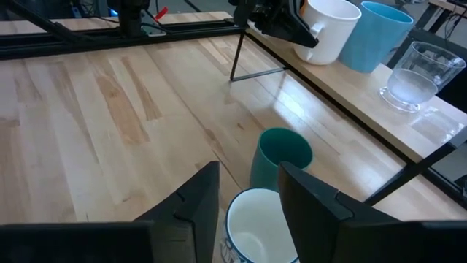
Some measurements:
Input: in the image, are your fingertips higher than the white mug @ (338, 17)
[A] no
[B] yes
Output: [A] no
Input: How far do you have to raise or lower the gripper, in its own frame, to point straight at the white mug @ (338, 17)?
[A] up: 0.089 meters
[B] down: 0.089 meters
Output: [A] up: 0.089 meters
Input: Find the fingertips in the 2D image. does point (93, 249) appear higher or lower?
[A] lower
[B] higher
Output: [A] lower
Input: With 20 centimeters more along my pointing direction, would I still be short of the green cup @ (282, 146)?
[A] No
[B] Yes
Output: [B] Yes
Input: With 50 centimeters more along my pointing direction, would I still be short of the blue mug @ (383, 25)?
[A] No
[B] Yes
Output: [A] No
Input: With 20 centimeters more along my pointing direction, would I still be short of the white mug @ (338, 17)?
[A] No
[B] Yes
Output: [B] Yes
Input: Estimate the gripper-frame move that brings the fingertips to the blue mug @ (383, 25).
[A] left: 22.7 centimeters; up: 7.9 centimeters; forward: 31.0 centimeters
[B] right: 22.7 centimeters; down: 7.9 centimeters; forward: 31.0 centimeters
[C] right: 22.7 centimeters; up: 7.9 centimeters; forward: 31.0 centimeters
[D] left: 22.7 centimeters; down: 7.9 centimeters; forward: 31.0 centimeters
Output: [C] right: 22.7 centimeters; up: 7.9 centimeters; forward: 31.0 centimeters
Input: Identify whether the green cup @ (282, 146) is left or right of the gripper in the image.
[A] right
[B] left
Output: [A] right
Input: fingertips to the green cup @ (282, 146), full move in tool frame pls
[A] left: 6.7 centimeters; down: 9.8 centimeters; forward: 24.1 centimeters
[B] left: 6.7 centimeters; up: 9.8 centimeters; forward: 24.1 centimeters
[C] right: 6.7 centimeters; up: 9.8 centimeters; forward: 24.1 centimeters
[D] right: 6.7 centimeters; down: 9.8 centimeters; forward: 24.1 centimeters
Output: [D] right: 6.7 centimeters; down: 9.8 centimeters; forward: 24.1 centimeters
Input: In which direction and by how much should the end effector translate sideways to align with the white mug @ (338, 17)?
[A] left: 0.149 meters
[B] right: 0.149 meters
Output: [B] right: 0.149 meters
